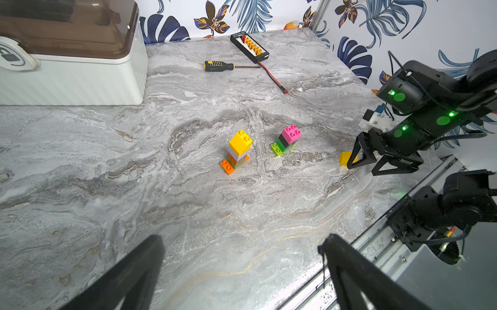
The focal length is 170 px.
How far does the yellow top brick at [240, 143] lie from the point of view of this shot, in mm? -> Estimated at 330 mm.
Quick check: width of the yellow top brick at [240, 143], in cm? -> Something like 4 cm.
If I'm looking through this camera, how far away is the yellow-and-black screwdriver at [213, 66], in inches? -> The depth is 21 in.
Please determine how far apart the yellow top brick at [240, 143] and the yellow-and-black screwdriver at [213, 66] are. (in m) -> That's roughly 0.31 m.
